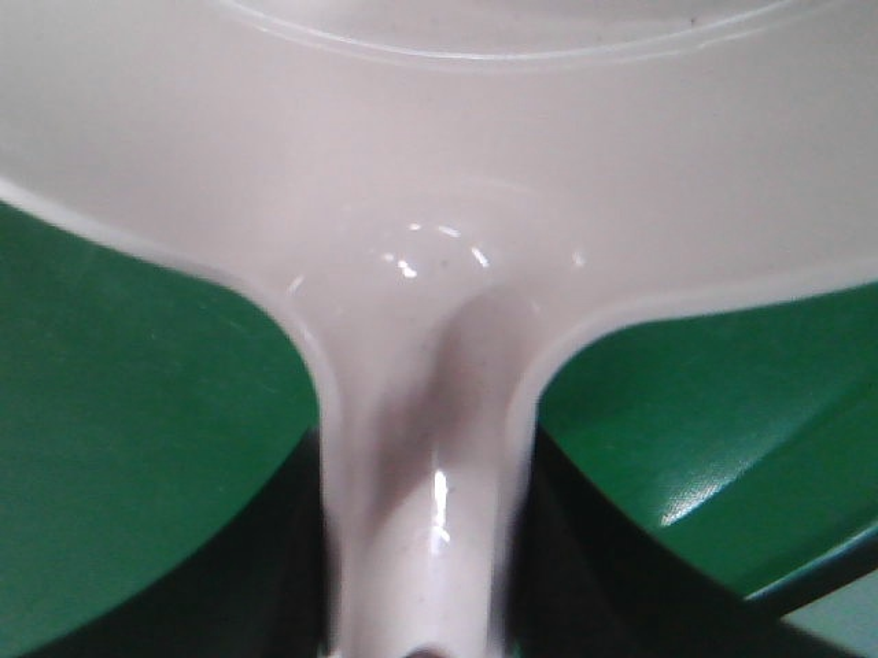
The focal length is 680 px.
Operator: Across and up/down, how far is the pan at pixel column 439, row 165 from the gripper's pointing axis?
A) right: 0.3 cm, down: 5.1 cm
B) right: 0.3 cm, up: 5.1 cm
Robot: B
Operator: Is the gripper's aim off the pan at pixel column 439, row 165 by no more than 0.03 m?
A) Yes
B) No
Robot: B
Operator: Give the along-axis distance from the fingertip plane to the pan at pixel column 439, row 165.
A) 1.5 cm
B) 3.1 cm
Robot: A
